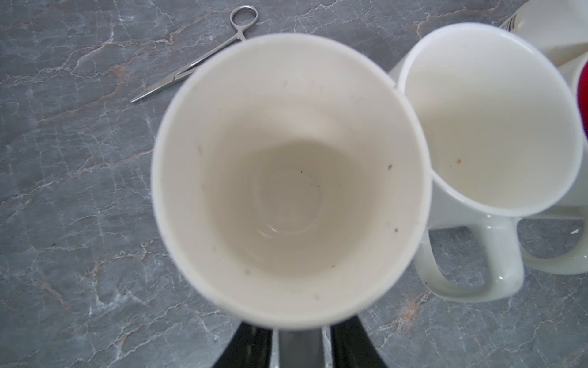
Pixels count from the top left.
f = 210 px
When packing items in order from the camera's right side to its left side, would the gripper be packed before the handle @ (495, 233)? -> no
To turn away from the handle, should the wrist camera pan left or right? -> left
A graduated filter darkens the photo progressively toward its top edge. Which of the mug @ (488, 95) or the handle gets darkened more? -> the mug
